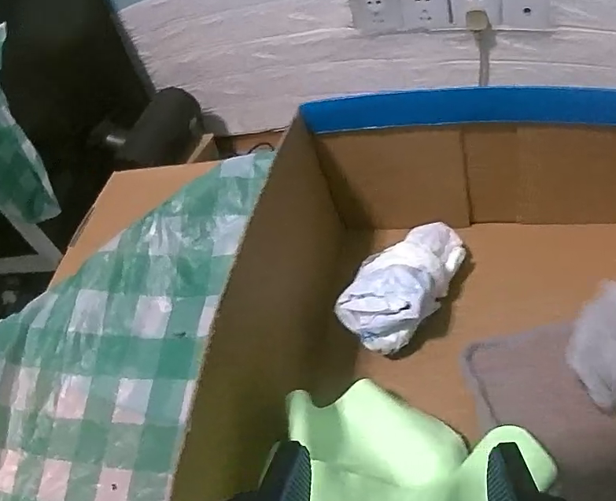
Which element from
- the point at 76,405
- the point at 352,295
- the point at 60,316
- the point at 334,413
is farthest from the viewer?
the point at 60,316

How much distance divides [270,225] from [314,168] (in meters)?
0.076

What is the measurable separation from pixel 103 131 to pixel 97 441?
0.762 m

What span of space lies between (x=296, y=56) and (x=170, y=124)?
0.917 feet

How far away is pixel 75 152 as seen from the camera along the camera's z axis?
0.869 meters

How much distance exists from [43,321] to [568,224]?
1.364 ft

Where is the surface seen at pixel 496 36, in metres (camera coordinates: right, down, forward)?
(0.305, -0.385, 0.739)

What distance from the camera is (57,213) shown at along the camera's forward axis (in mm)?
587

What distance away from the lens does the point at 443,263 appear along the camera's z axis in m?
0.280

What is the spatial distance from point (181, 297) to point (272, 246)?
15.3 cm

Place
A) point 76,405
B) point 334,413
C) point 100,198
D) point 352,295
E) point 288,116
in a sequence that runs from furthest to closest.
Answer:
point 288,116 > point 100,198 > point 76,405 > point 352,295 > point 334,413

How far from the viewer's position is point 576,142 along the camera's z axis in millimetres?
249

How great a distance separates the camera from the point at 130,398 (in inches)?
12.79

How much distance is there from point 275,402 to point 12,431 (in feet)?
0.839

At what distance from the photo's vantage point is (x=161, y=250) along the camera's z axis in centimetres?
38.9

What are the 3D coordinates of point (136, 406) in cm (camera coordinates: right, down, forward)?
(-12.7, 10.6, 32.0)

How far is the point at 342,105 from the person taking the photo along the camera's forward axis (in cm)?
27.9

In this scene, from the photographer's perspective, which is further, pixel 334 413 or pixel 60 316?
pixel 60 316

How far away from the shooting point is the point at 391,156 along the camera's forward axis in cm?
29.7

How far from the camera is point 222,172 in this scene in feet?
1.345

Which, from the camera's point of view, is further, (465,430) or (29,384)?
(29,384)

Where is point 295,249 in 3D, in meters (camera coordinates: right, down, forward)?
(-0.007, -0.001, 0.269)

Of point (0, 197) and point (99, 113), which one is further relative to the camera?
point (99, 113)
